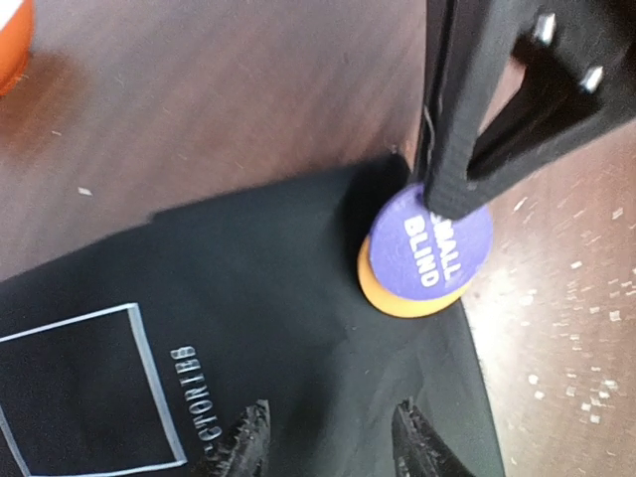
**How much distance separates the camera from pixel (x=574, y=343)? Answer in m. Tell me briefly.**
The camera is separated from pixel (x=574, y=343) by 0.141 m.

**distance pixel (x=574, y=343) and pixel (x=447, y=116)
Answer in m. Tell me briefly.**
From pixel (x=574, y=343) to pixel (x=447, y=116) it is 0.146 m.

**does pixel (x=432, y=180) sit further than 0.2 m away from the lens**
no

**Distance of pixel (x=64, y=361) from the lens? Answer in m. Tell me briefly.**
The camera is separated from pixel (x=64, y=361) by 0.110 m.

**Please report the distance between the lens and pixel (x=581, y=271). Answer in m. Tell me briefly.**
The image puts pixel (x=581, y=271) at a depth of 0.150 m.

